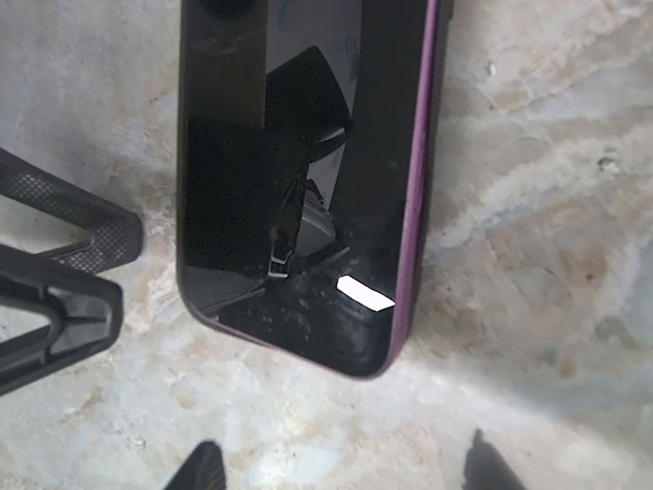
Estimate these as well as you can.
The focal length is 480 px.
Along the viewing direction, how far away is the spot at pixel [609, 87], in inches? Around 4.0 in.
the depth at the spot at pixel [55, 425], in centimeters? Its depth is about 20.6 cm.
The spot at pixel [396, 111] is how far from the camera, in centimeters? Roughly 11.5 cm.
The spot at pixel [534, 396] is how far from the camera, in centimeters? 12.3 cm from the camera.
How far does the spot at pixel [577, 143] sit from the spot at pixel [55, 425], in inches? Roughly 8.4 in.
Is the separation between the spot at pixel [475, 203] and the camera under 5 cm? no
